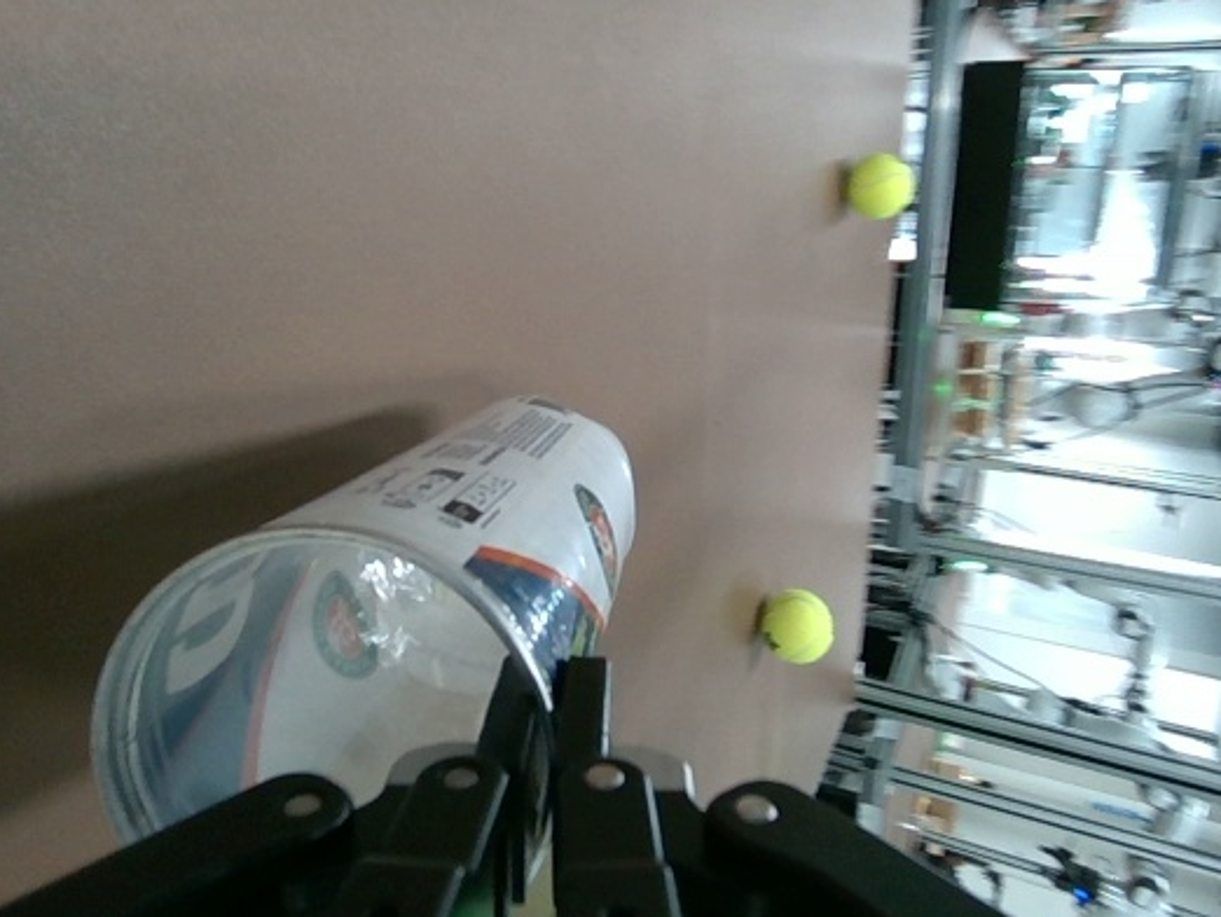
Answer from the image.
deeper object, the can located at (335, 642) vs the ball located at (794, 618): ball
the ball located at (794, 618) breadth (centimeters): 6.4
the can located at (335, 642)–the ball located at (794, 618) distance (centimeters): 68.5
